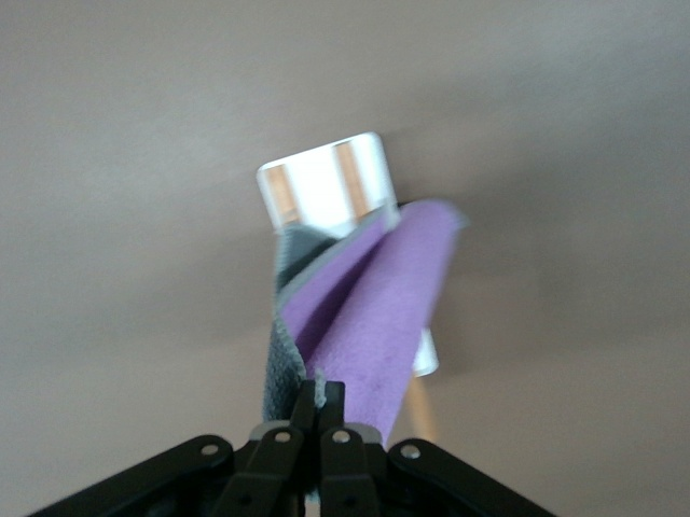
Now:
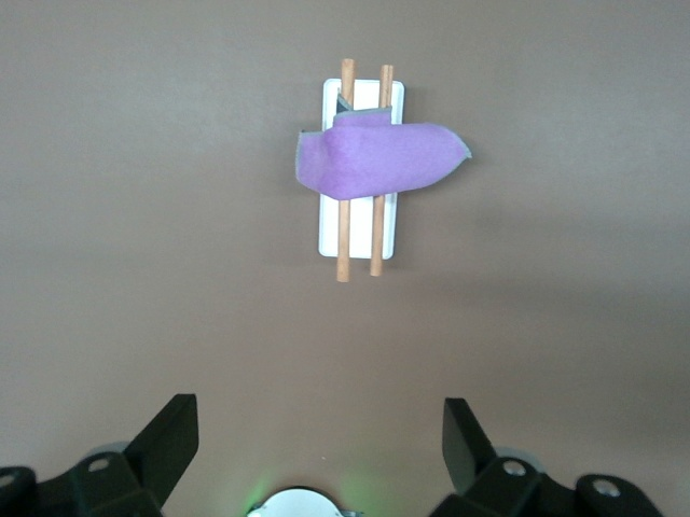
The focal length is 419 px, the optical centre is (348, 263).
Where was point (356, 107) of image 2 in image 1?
[317, 191]
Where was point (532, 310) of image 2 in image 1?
[655, 370]
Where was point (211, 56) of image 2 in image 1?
[88, 187]
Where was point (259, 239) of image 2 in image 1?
[250, 398]
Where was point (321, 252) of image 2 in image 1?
hidden
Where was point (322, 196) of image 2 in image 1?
hidden
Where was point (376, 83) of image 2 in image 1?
[335, 146]
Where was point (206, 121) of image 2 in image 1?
[118, 275]
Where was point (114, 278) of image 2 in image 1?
hidden
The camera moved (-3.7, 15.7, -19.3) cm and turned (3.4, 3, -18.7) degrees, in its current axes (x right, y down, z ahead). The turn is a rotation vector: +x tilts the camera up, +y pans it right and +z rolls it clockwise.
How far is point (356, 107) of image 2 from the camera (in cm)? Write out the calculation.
Match in image 1: (317, 191)
Lens distortion: small
Corrected for the turn = (317, 191) rotated by (-3.4, -3, 18.7) degrees = (316, 206)
Shift in y = 206 - 107 = 99 px
Pixels from centre = 206 - 263 = -57 px
Depth = (focal length * move down - pixels from centre * move ahead) / shift = (419 * 15.7 - (-57) * (-19.3)) / 99 = (6578.3 - 1100.1) / 99 = 5478.2 / 99 = 55.3 cm
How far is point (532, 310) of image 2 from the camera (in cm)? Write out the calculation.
Match in image 1: (655, 370)
Lens distortion: small
Corrected for the turn = (655, 370) rotated by (-3.4, -3, 18.7) degrees = (576, 482)
Shift in y = 482 - 310 = 172 px
Pixels from centre = 482 - 263 = 219 px
Depth = (focal length * move down - pixels from centre * move ahead) / shift = (419 * 15.7 - 219 * (-19.3)) / 172 = (6578.3 - (-4226.7)) / 172 = 10805 / 172 = 62.8 cm
